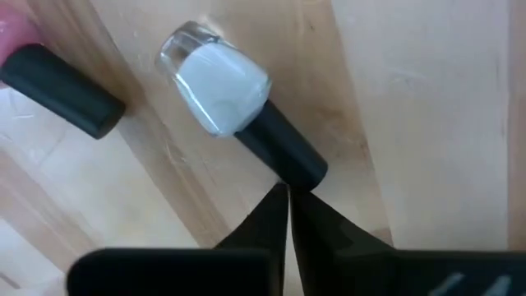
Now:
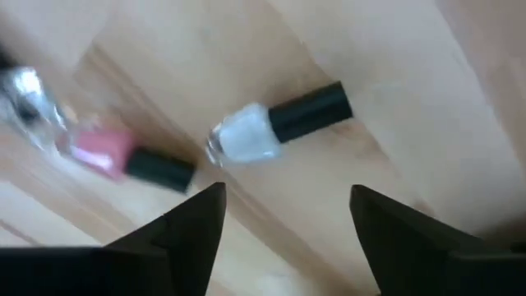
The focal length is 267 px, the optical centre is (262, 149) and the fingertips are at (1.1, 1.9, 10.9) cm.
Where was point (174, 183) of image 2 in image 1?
[81, 119]
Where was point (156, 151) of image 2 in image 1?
[69, 65]
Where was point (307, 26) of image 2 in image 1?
out of view
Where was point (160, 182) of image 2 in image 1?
[57, 111]
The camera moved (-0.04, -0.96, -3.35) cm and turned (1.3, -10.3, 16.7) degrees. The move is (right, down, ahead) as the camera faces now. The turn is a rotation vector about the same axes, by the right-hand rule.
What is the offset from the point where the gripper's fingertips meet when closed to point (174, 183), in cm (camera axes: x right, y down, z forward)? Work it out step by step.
Same point in image 1: (81, 119)
Lens distortion: small
With the camera's turn undone = (81, 119) rotated by (-1.3, 10.3, -16.7) degrees = (144, 169)
Disparity in x = 144 - 174 = -30 px
Pixels from centre = 144 - 262 = -118 px
Depth = (focal length * move right - pixels from centre * move ahead) / disparity = (267 * (-0.04) - (-118) * (-3.35)) / (-30) = (-10.68 - 395.3) / (-30) = -405.98 / (-30) = 13.5 cm
Right of the camera = (x - centre x) * depth / focal length = (174 - 262) * 13.5 / 267 = -4.4 cm
Down from the camera = (y - centre y) * depth / focal length = (183 - 149) * 13.5 / 267 = 1.7 cm
From the fingertips = (right, down, depth) - fingertips = (-4.4, 1.7, 13.5) - (1.1, 1.9, 10.9) = (-5.5, -0.2, 2.6) cm
Between the fingers? no
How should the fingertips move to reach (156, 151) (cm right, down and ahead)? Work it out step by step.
Same point in image 1: (69, 65)
Lens distortion: small
With the camera's turn undone = (69, 65) rotated by (-1.3, 10.3, -16.7) degrees = (122, 126)
Disparity in x = 122 - 156 = -34 px
Pixels from centre = 122 - 262 = -140 px
Depth = (focal length * move right - pixels from centre * move ahead) / disparity = (267 * (-0.04) - (-140) * (-3.35)) / (-34) = (-10.68 - 469) / (-34) = -479.68 / (-34) = 14.1 cm
Right of the camera = (x - centre x) * depth / focal length = (156 - 262) * 14.1 / 267 = -5.6 cm
Down from the camera = (y - centre y) * depth / focal length = (151 - 149) * 14.1 / 267 = 0.1 cm
From the fingertips = (right, down, depth) - fingertips = (-5.6, 0.1, 14.1) - (1.1, 1.9, 10.9) = (-6.7, -1.8, 3.2) cm
Between the fingers? no
